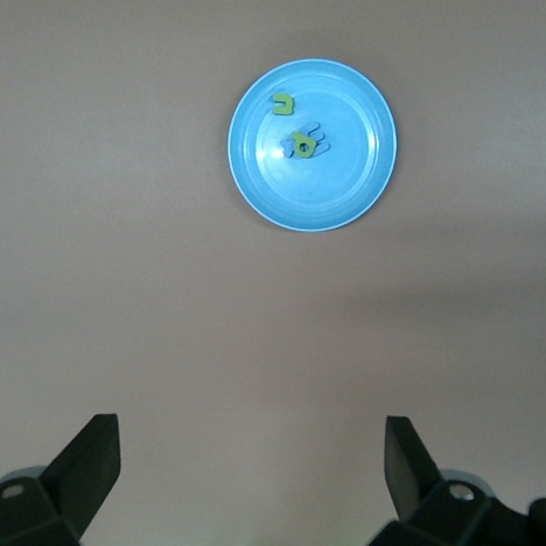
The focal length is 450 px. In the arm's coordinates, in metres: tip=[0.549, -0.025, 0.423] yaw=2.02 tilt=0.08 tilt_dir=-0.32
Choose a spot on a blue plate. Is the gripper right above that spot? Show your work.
Blue plate: at (312, 144)
Going straight down, the gripper lands at: (291, 270)
Offset right in the image ≈ 0.029 m
Offset up in the image ≈ 0.156 m
Image right, in the arm's axes = (cos(yaw), sin(yaw)) = (cos(2.02), sin(2.02)) = (-0.434, 0.901)
Image up, in the arm's axes = (-sin(yaw), cos(yaw)) = (-0.901, -0.434)
Move = offset right × image right + offset up × image up = 0.029 × (-0.434, 0.901) + 0.156 × (-0.901, -0.434) = (-0.153, -0.042) m
New position = tip + move = (0.549, -0.025) + (-0.153, -0.042) = (0.396, -0.067) m
Distance to move = √((-0.153)² + (-0.042)²) = 0.159 m
Lined up (within 0.02 m)? 0.159 ≥ 0.02, so no
